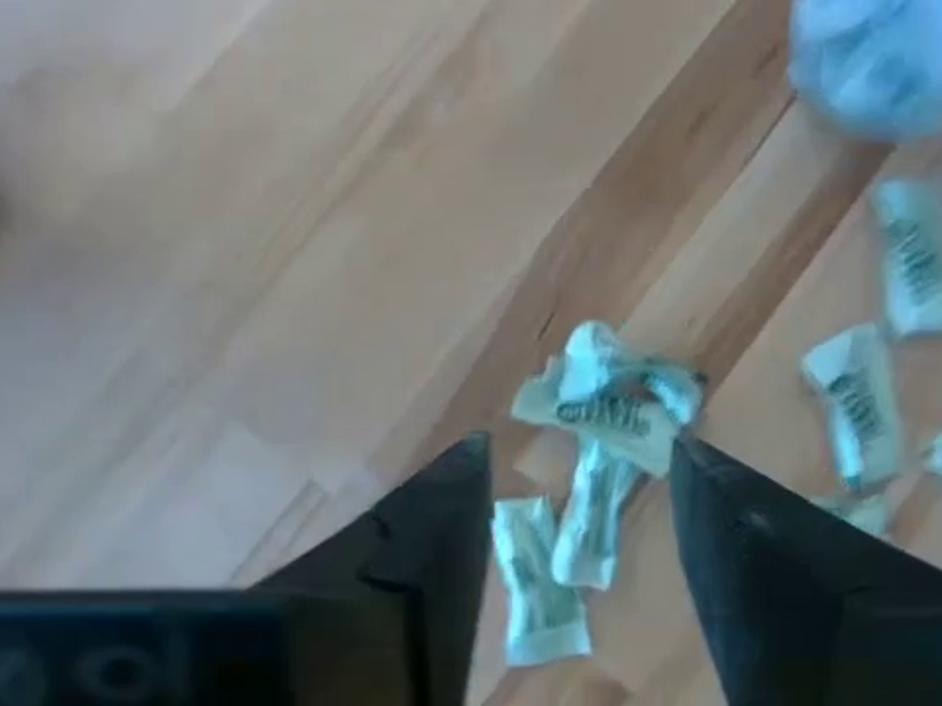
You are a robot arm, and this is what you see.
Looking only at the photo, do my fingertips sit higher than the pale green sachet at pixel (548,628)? yes
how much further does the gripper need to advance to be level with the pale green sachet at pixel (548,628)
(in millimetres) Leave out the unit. 87
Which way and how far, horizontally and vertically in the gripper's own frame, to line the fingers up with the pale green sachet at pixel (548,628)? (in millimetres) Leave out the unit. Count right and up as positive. [-5, -115]
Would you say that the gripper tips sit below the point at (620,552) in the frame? no
